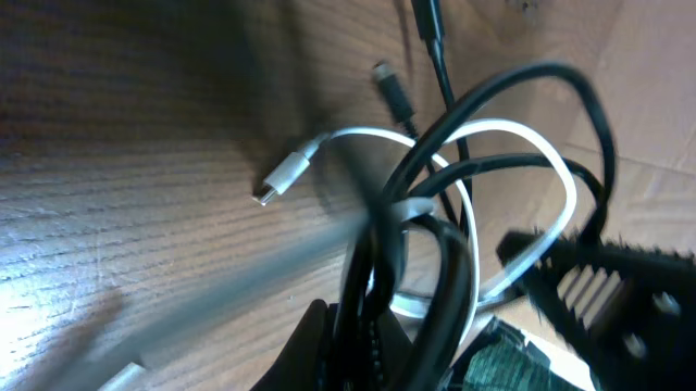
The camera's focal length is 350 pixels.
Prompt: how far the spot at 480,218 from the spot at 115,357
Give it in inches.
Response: Roughly 13.8 inches.

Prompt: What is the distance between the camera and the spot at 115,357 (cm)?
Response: I'd say 11.2 centimeters.

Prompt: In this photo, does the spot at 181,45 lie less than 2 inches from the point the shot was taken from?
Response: no

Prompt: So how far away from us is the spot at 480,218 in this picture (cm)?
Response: It's about 38.6 centimeters away.

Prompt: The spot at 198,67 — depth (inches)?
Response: Estimated at 3.9 inches.

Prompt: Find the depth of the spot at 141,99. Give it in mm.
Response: The camera is 91 millimeters from the spot at 141,99.

